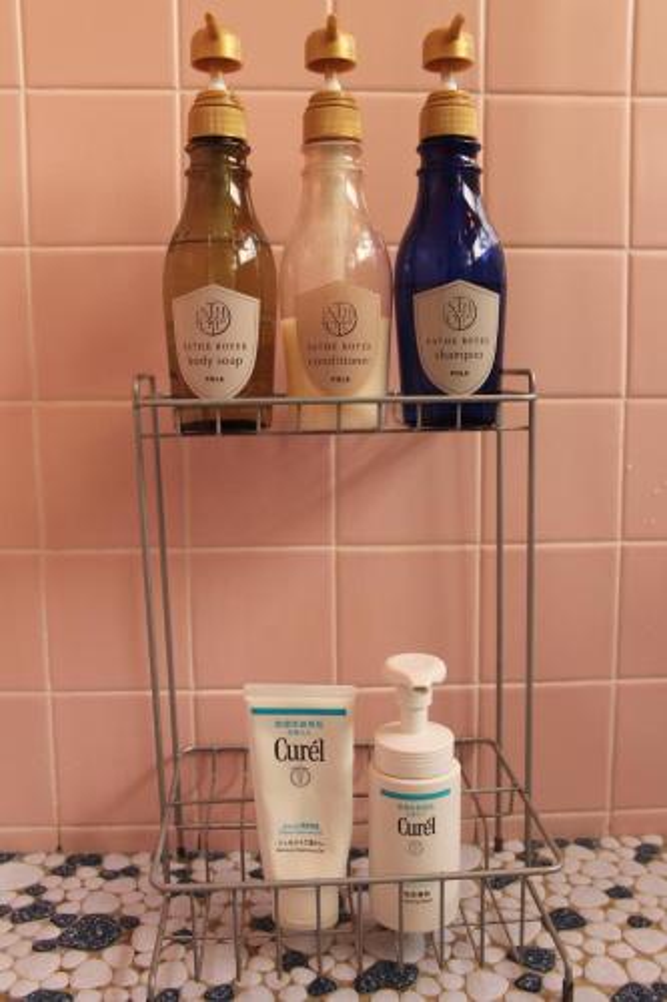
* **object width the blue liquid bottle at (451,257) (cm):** 6.2
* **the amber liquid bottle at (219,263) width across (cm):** 6.2
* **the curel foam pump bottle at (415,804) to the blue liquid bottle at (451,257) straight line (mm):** 329
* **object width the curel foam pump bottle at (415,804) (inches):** 2.1
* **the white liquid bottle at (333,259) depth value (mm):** 824
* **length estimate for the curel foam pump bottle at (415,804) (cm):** 16.8
